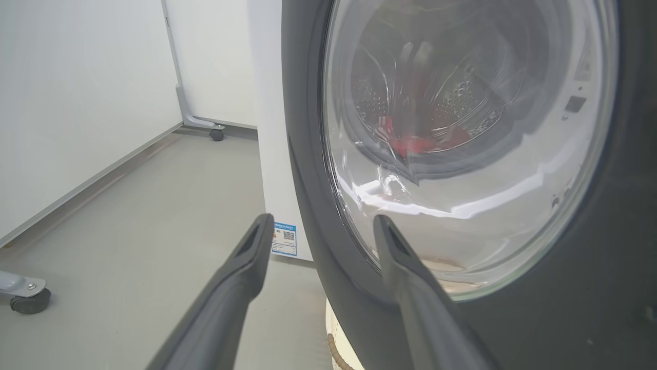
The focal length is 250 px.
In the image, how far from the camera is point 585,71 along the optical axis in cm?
30.6

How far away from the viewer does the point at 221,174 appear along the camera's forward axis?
34.94 inches

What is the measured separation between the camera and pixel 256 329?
0.482 m

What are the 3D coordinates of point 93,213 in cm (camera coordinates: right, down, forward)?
(-67.8, 9.1, 69.4)

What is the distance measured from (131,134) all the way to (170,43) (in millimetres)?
352

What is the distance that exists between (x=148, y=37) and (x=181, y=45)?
0.108 m

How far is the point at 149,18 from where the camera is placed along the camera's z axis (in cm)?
76.5

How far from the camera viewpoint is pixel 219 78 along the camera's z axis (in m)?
0.919

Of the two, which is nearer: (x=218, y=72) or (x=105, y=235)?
(x=105, y=235)

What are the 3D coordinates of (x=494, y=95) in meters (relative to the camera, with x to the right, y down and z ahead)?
(0.258, -0.133, 0.377)

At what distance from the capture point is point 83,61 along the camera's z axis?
623 mm

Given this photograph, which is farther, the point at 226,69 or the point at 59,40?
the point at 226,69

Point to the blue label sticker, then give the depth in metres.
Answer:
[284,239], 0.567 metres

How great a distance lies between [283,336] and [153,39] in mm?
978

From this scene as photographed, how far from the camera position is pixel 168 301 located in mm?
511

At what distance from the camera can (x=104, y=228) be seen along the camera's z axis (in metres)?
0.653

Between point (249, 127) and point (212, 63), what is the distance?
267mm

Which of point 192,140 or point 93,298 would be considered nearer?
point 93,298
